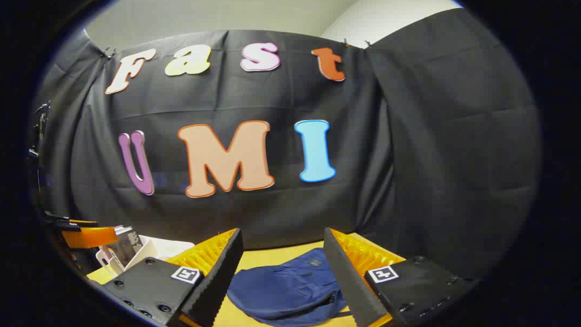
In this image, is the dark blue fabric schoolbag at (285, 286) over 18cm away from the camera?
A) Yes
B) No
A
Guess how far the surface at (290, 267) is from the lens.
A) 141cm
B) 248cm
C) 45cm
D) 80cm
C
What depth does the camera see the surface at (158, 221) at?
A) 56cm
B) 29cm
A
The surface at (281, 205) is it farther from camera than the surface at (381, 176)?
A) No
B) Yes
A
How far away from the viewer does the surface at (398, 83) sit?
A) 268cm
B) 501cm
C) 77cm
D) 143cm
C
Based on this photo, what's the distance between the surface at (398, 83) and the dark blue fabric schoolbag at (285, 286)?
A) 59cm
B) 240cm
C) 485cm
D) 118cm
D
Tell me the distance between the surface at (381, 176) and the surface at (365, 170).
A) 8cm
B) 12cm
B
